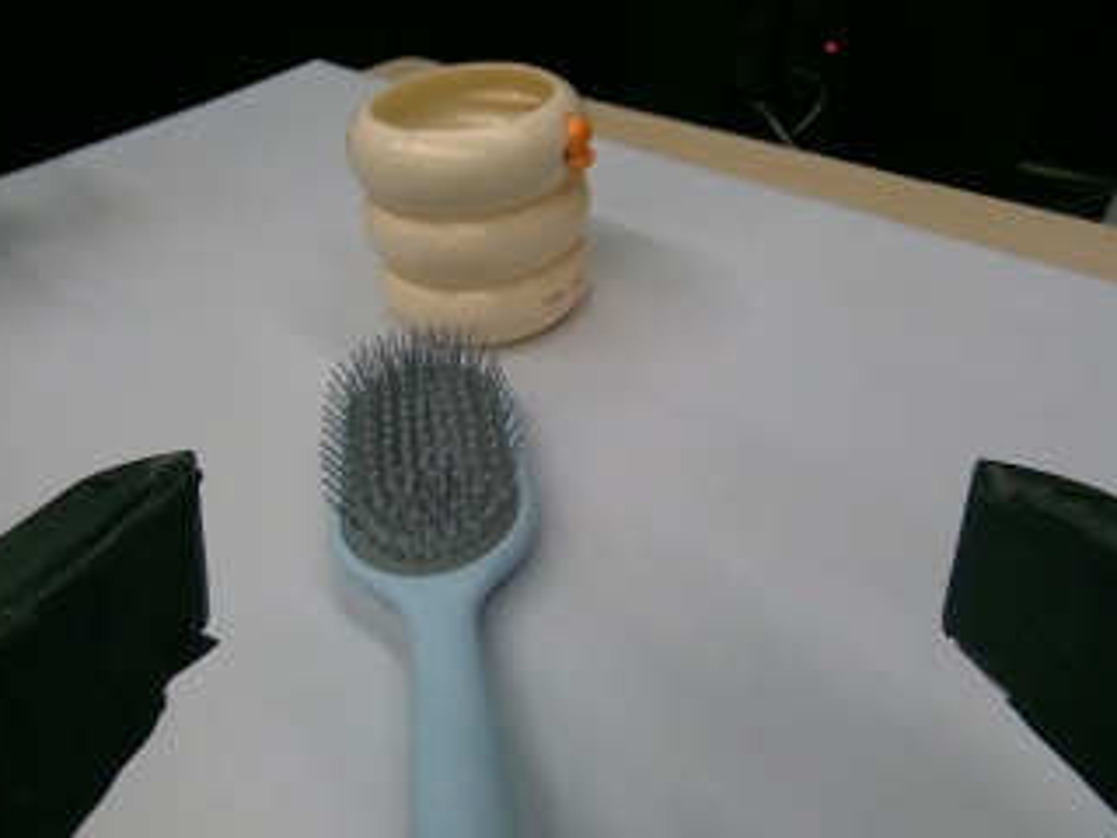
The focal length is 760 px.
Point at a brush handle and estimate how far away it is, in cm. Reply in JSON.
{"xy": [459, 766], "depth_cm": 18.8}
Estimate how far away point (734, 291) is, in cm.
36.1
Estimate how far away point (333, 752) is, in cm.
21.3
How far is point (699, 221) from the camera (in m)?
0.415
